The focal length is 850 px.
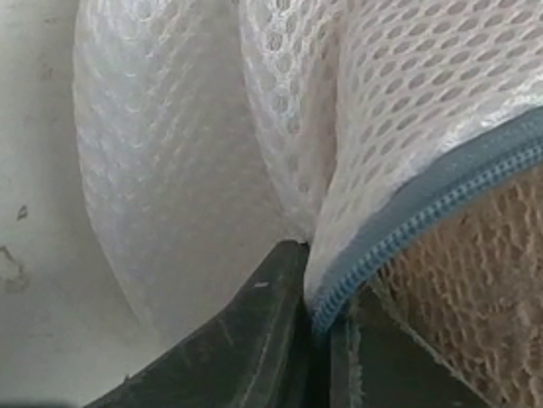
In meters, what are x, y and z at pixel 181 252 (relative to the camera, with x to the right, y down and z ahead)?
(-0.017, 0.009, 0.172)

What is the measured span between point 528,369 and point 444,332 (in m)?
0.014

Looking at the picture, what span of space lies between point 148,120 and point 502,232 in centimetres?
7.3

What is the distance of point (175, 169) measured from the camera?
165 mm

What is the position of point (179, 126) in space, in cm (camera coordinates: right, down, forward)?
(-1.7, -1.5, 16.1)

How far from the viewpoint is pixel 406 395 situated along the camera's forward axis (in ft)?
0.267

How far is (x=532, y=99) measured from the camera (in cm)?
10.2

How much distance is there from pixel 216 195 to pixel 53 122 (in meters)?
0.043

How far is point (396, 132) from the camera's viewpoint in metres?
0.109

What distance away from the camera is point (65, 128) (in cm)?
18.6

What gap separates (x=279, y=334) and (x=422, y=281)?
0.116 feet

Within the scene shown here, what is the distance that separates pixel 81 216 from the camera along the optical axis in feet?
0.626

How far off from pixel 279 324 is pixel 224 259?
6.7cm

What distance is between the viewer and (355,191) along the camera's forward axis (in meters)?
0.111

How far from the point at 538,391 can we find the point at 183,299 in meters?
0.079

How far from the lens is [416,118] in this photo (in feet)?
0.355

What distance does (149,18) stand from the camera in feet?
0.507

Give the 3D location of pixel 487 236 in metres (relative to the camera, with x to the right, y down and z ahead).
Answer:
(0.032, 0.005, 0.122)
